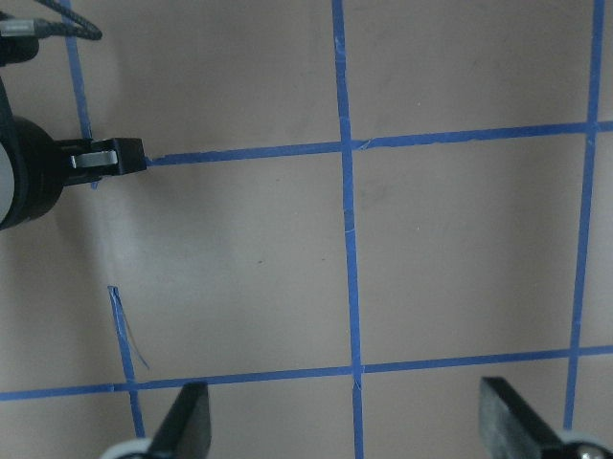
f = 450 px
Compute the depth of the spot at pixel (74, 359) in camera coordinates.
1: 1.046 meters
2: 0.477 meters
2
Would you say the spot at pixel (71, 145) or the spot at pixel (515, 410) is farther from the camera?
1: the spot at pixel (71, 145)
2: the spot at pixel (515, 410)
1
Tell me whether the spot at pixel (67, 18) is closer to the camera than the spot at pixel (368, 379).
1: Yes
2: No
1
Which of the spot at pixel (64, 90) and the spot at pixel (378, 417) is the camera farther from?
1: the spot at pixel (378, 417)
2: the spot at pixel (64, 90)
1
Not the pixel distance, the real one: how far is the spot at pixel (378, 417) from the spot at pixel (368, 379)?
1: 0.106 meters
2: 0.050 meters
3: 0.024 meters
2
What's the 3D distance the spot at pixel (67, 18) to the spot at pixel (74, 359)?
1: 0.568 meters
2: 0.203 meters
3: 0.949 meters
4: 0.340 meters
4
